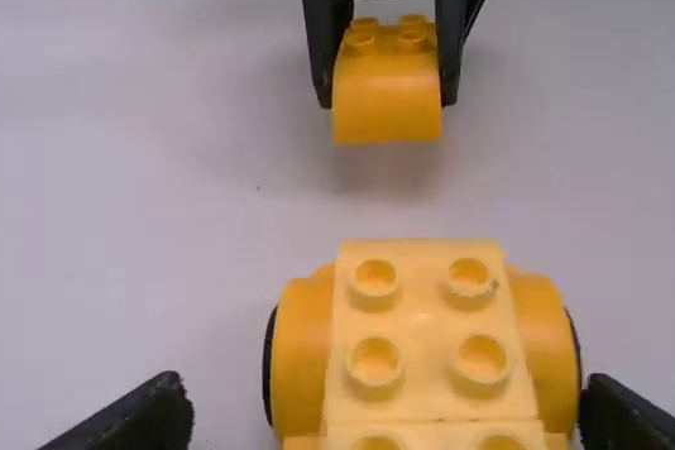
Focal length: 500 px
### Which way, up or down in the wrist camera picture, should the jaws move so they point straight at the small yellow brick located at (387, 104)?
Up

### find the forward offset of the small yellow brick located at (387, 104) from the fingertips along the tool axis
7.1 cm

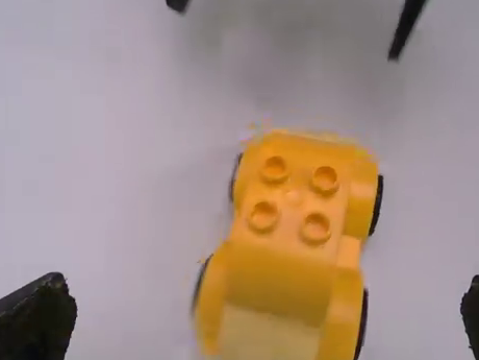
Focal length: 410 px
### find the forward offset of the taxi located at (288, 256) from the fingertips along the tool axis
3.0 cm

